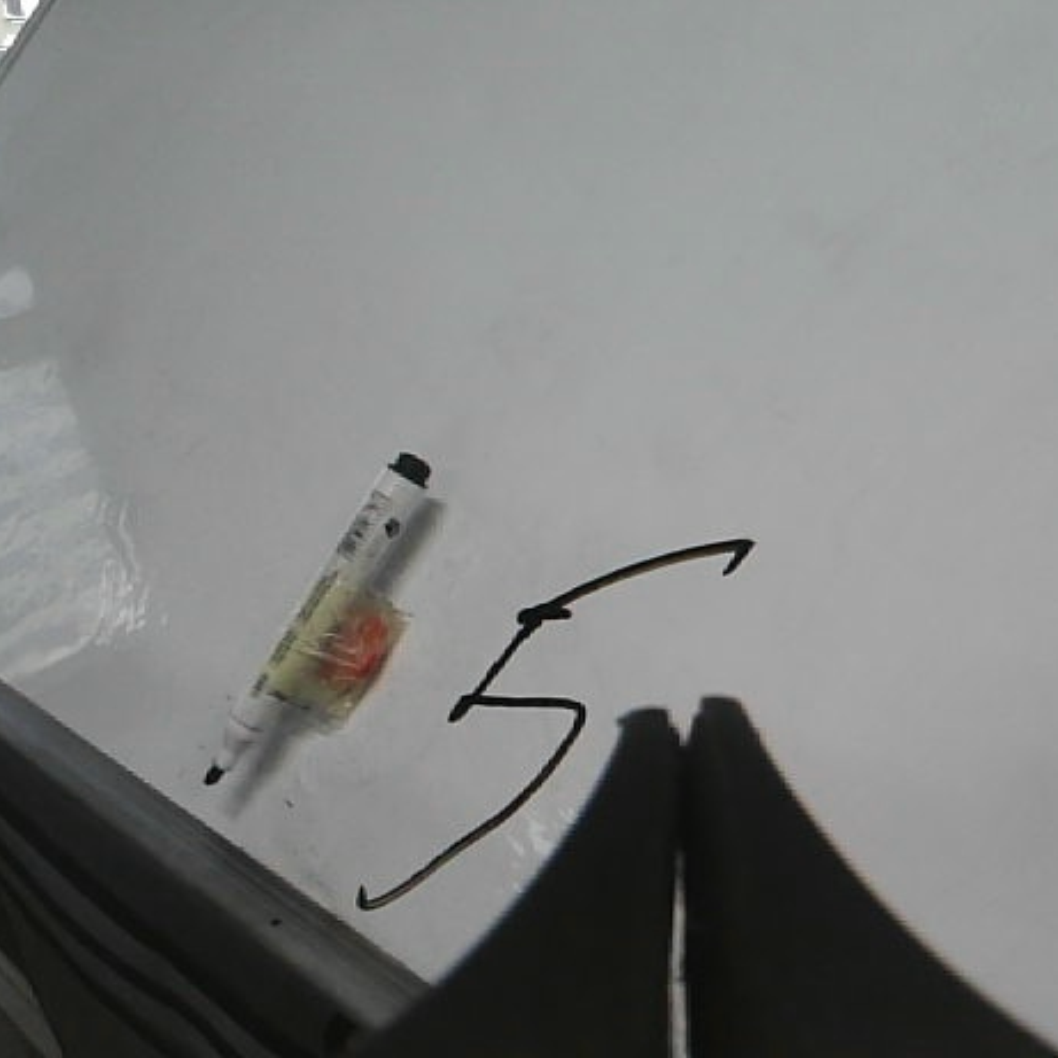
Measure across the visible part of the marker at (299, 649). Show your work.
True size ≈ 13.3 cm
Edges: (214, 784), (420, 460)
Size in pixels = √((420 − 214)² + (784 − 460)²) = 384 px
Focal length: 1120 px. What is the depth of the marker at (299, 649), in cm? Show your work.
Depth = focal length × true size / size in pixels = 1120 × 13.3 / 384 = 38.8 cm
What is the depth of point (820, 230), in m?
0.370
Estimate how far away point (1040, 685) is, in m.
0.278
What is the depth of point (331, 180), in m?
0.532
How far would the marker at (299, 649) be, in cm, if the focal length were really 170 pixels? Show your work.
Depth = focal length × true size / size in pixels = 170 × 13.3 / 384 = 5.9 cm
